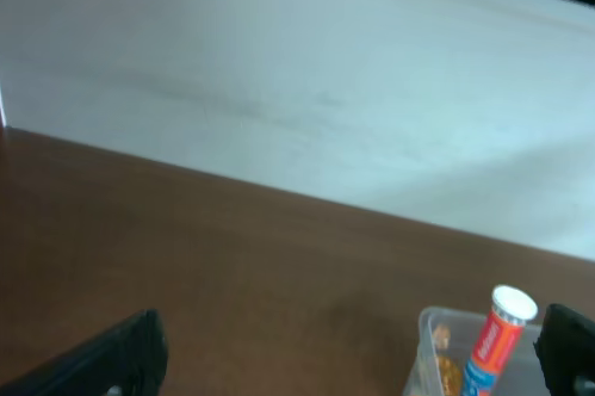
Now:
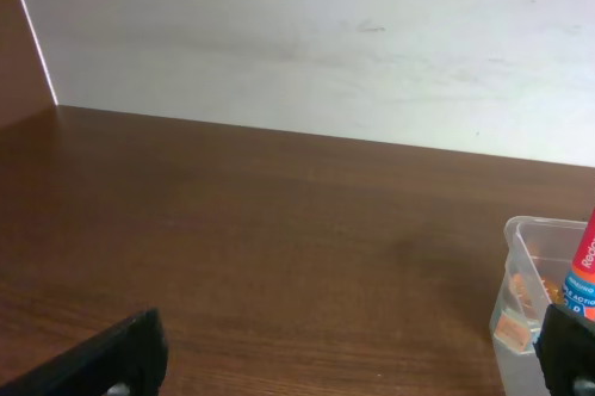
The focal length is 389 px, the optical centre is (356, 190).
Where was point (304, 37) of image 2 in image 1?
[267, 99]
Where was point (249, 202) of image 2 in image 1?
[195, 256]
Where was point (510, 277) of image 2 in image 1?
[420, 361]
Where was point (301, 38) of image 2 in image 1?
[264, 99]
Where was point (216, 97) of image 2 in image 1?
[174, 140]
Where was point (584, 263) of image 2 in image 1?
[480, 354]
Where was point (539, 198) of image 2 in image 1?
[463, 271]
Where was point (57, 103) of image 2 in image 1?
[5, 124]
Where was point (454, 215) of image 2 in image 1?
[386, 283]
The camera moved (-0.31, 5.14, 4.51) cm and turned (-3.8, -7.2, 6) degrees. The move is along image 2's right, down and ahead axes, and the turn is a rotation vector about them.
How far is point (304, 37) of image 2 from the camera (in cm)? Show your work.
In image 1: (267, 99)
Lens distortion: small
Without the rotation = (267, 99) rotated by (3.8, 7.2, -6) degrees = (306, 81)
Parallax in y = 81 − 37 = 44 px
Pixels from centre = 81 − 190 = -109 px
Depth = (focal length × move down − pixels from centre × move ahead) ÷ parallax = (389 × 5.14 − (-109) × 4.51) ÷ 44 = (1999.46 − (-491.59)) ÷ 44 = 2491.05 ÷ 44 = 56.6 cm
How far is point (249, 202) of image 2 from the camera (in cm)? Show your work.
In image 1: (195, 256)
Lens distortion: small
Without the rotation = (195, 256) rotated by (3.8, 7.2, -6) degrees = (257, 241)
Parallax in y = 241 − 202 = 39 px
Pixels from centre = 241 − 190 = 51 px
Depth = (focal length × move down − pixels from centre × move ahead) ÷ parallax = (389 × 5.14 − 51 × 4.51) ÷ 39 = (1999.46 − 230.01) ÷ 39 = 1769.45 ÷ 39 = 45.4 cm
